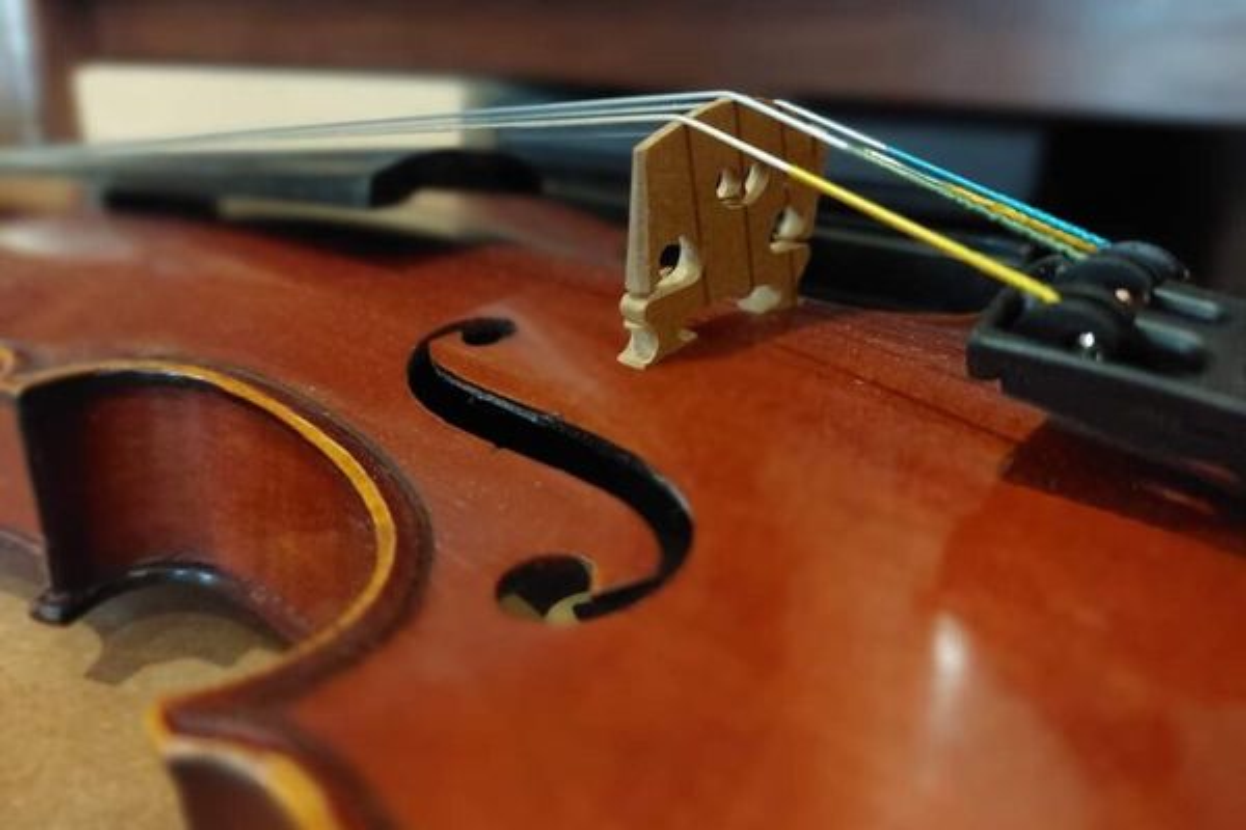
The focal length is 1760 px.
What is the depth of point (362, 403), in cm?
21.8
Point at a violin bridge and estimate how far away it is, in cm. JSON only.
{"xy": [713, 227], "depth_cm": 22.1}
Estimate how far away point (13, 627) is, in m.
0.24
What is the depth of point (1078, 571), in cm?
17.7
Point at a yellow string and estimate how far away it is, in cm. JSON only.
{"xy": [927, 237], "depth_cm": 19.6}
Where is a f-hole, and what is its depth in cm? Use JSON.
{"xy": [567, 455], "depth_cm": 20.8}
